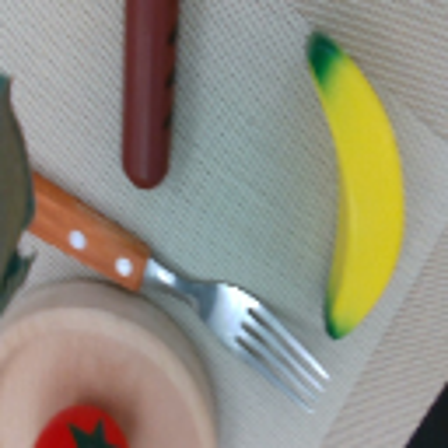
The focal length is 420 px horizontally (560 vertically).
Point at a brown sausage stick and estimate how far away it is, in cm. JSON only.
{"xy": [148, 89], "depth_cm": 16.1}
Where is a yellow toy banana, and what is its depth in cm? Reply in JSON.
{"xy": [362, 183], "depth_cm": 16.5}
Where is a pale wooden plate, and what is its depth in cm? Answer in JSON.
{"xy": [106, 358], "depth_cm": 19.2}
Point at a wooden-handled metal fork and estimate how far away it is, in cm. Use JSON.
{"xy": [176, 288], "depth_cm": 19.5}
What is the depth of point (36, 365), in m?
0.20
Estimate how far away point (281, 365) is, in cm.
20.5
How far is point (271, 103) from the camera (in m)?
0.17
